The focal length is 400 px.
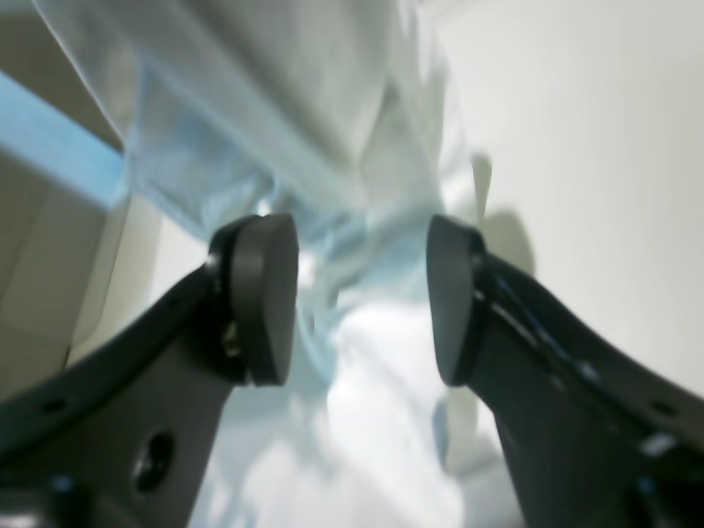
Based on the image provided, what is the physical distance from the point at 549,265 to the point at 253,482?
277 mm

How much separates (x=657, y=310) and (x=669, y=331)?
14 millimetres

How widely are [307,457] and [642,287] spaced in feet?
0.84

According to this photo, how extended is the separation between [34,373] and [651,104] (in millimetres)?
706

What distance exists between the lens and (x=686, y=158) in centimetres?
26.0

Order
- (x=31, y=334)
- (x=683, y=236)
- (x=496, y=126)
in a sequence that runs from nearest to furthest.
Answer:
1. (x=683, y=236)
2. (x=496, y=126)
3. (x=31, y=334)

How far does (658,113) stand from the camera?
0.940ft

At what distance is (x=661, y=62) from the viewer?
1.000 feet

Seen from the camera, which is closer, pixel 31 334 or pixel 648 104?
pixel 648 104

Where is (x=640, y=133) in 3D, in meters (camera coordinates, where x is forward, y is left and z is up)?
(0.286, -0.217, 0.098)

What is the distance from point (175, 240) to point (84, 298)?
0.566 ft

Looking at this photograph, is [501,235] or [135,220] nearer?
[501,235]

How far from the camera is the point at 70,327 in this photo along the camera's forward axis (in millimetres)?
571

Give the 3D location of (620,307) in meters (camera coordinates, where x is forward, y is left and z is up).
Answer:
(0.239, -0.168, -0.027)

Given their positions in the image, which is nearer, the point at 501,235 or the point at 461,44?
the point at 501,235

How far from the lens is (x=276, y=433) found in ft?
1.07

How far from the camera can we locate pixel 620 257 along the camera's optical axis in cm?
25.4

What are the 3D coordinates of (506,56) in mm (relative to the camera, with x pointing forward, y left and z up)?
(401, -159, 212)

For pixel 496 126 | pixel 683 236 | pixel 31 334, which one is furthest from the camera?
pixel 31 334

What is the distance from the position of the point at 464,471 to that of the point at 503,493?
0.03 m

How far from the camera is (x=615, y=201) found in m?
0.27

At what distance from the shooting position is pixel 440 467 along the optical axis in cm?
24.6

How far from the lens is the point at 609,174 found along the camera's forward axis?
28.5cm
